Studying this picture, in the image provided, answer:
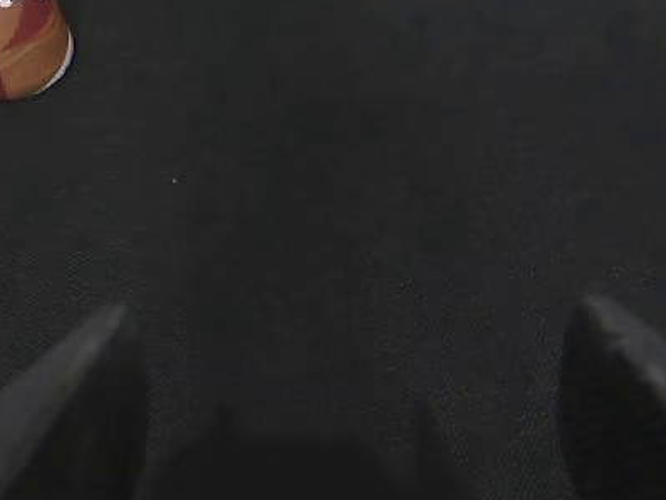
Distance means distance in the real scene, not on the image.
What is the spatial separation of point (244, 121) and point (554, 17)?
16.0 cm

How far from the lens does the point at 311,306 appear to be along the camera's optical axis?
309mm

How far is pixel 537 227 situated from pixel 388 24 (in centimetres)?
13.1

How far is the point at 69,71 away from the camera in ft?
1.239

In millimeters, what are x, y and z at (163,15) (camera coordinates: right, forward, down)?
(-82, 397, -114)

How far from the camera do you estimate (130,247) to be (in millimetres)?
324

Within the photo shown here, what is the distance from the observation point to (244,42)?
1.264ft

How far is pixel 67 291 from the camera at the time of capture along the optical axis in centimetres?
31.4

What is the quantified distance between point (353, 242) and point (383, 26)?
12.5 cm

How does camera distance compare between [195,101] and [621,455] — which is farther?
[195,101]

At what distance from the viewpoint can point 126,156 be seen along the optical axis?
349mm

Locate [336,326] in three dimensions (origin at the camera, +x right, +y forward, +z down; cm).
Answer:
(0.1, 30.4, 2.8)

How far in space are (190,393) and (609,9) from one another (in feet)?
0.879

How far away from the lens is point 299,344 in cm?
30.1

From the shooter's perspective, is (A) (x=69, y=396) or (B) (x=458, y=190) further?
(B) (x=458, y=190)

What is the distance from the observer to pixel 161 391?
293mm

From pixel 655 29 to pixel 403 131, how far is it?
0.138 m

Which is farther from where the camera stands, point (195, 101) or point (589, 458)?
point (195, 101)

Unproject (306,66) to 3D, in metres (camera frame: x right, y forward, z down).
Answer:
(-0.012, 0.376, -0.085)

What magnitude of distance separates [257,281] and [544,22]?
192 millimetres

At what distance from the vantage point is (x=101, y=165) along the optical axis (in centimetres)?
34.7
